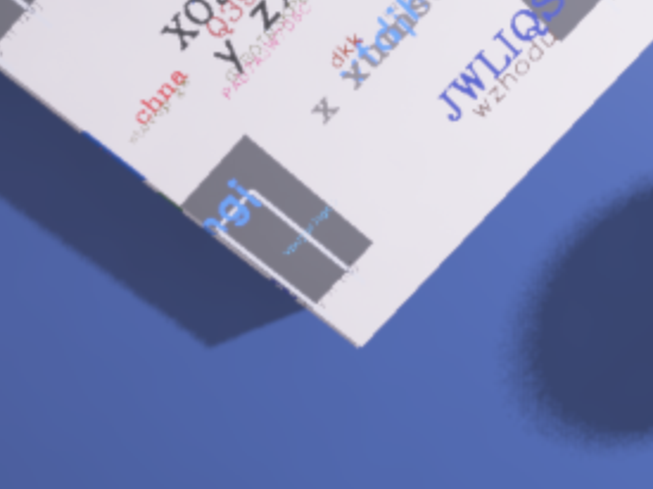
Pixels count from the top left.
- From where this photo was taken, how far away is point column 411, row 141?
- Approx. 261 millimetres.
- When you look at this picture and think about how far things are from the camera, which would you say is nearer, point column 616, row 262 or point column 459, row 117?
- Point column 459, row 117.
- distance from point column 224, row 93 to point column 91, row 440?
- Approx. 107 millimetres.
- Which one is more distant from the lens: point column 594, row 407 or point column 224, row 93?
- Point column 594, row 407.
- Find the distance between point column 79, row 283 and point column 411, row 141.
- Approx. 87 millimetres.
